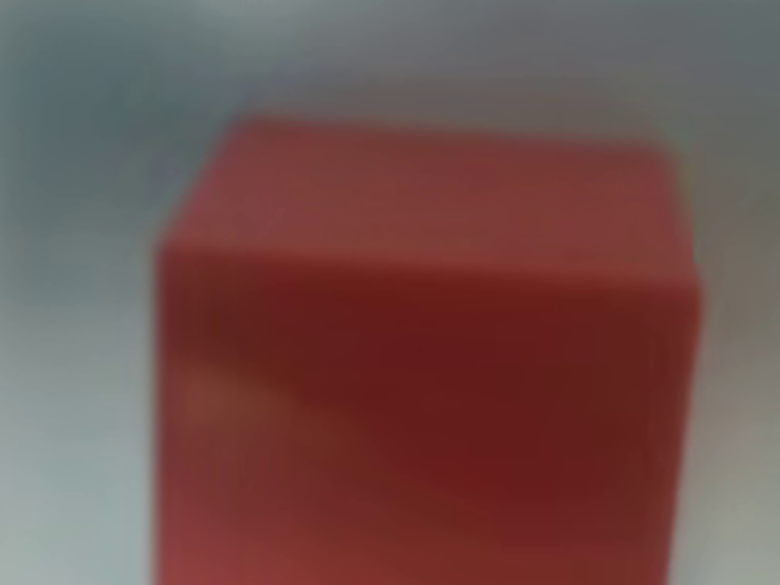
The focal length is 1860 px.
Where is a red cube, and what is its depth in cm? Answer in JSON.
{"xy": [428, 400], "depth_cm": 14.7}
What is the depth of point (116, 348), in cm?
19.4
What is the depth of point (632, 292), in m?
0.14
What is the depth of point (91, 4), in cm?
18.4
